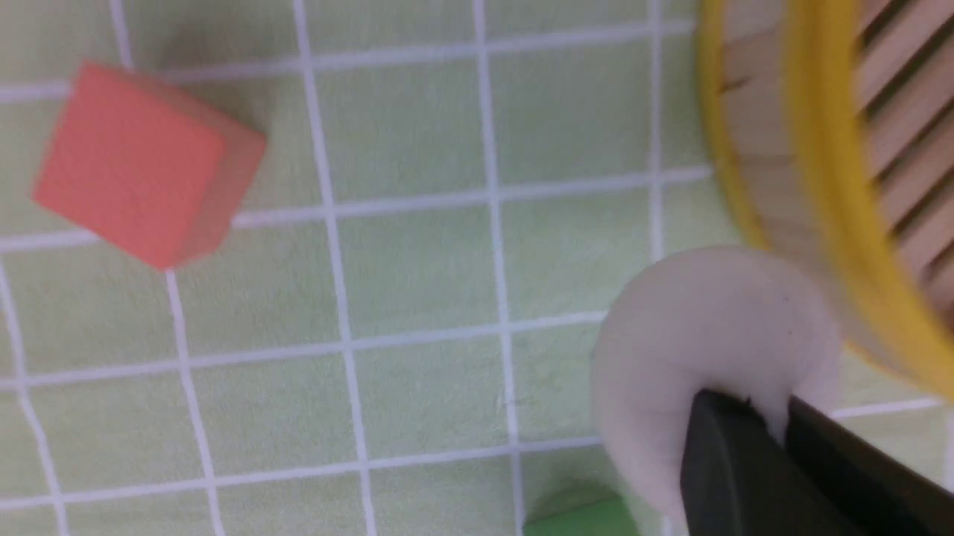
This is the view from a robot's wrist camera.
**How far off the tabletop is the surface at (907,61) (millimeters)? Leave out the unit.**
27

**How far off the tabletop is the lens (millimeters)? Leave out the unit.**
197

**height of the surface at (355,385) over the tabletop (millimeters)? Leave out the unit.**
0

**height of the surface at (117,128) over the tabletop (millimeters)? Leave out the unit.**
36

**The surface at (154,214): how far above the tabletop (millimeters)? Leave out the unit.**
35

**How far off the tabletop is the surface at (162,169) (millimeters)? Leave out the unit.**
36

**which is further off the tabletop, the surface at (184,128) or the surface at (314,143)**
surface at (184,128)

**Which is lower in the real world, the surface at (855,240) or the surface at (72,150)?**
surface at (72,150)

